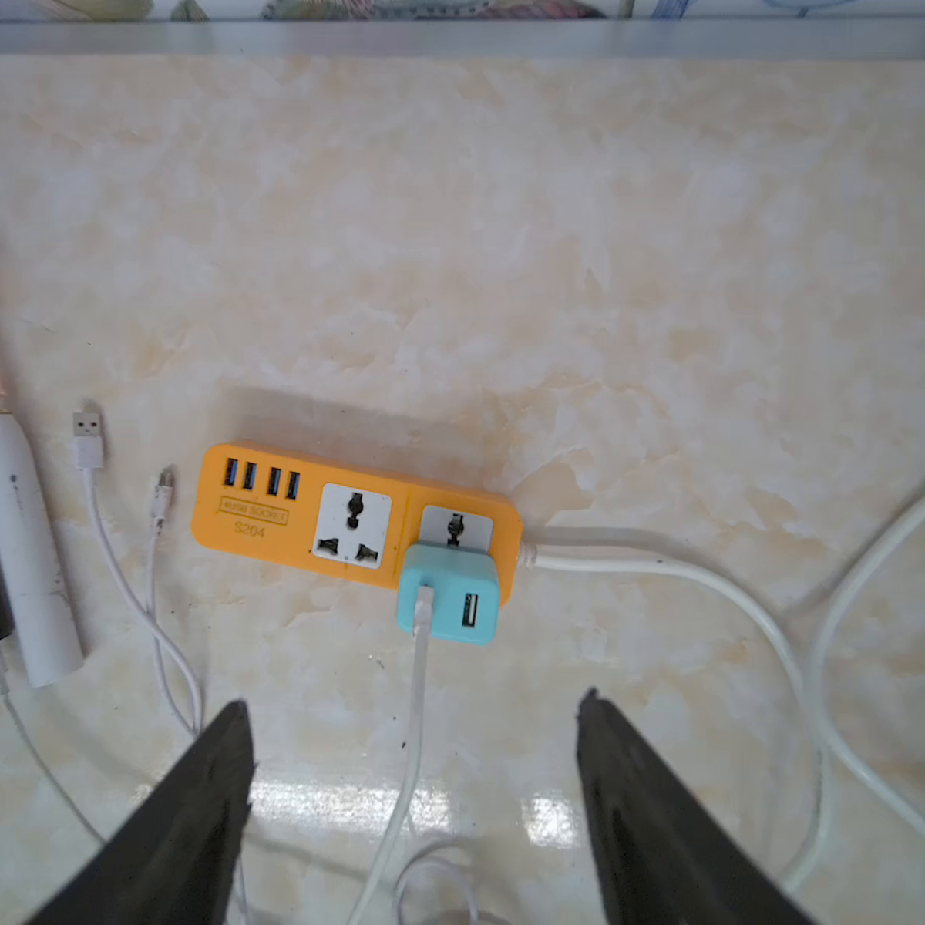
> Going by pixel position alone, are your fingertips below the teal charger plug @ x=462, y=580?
yes
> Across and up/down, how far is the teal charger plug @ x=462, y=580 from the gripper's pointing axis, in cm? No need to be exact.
right by 2 centimeters, then down by 4 centimeters
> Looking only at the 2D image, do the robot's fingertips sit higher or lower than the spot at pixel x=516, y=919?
higher
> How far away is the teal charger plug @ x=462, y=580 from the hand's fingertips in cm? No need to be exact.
10 centimeters
